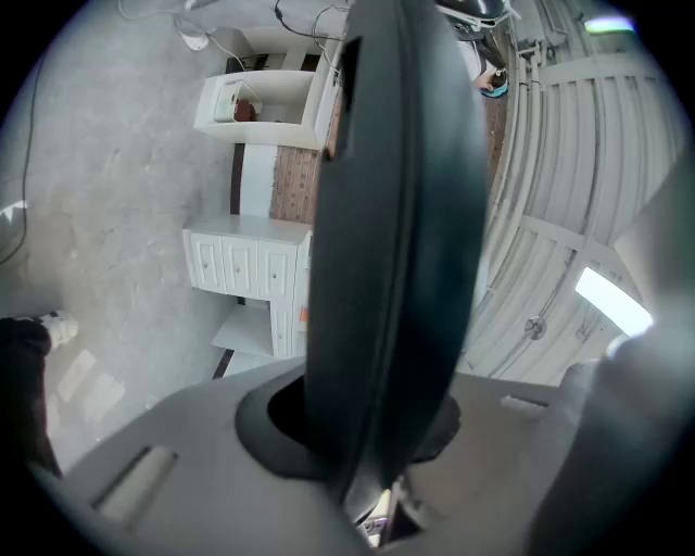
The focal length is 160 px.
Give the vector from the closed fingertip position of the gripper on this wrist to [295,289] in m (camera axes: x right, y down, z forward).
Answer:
(-0.312, 0.025, 0.826)

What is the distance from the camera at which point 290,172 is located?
116.8cm

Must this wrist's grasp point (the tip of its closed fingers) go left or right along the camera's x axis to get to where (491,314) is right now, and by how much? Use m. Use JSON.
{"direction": "right", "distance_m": 1.778}

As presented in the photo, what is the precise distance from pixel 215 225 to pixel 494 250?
100.22 inches

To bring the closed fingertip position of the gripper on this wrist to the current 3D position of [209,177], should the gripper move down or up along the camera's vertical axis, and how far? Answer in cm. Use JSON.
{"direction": "up", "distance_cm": 72.7}

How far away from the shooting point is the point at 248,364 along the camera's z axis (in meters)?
1.303

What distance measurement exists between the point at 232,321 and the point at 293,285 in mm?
1003

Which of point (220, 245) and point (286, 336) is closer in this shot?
point (220, 245)

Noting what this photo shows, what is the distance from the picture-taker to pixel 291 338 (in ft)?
3.608

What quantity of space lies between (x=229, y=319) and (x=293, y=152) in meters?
1.626

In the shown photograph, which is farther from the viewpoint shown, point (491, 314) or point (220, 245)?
point (491, 314)

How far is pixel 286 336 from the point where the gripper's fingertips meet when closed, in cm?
113.5

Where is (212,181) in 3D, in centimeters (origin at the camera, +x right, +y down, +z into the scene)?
(-95.1, -66.5, 85.9)

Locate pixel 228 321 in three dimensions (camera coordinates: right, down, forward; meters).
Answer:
(-1.152, 0.446, 1.349)

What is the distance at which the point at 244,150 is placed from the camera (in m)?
1.002

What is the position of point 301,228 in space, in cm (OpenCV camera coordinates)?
(-33.9, -35.0, 115.0)

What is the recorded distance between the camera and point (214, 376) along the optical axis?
108.4 cm

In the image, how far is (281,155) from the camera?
1.094 metres

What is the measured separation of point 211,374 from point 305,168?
6.341 feet

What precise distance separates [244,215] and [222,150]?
56.0 cm

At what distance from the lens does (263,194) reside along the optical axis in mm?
1203

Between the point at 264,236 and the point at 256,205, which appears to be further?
the point at 256,205

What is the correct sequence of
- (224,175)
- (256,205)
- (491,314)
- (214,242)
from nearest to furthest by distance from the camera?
(214,242)
(224,175)
(256,205)
(491,314)

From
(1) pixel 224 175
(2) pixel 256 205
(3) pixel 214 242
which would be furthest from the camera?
(2) pixel 256 205

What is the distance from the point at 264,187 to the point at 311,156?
459 millimetres

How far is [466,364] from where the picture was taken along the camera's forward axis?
183.2 centimetres

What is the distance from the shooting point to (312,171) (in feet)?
3.901
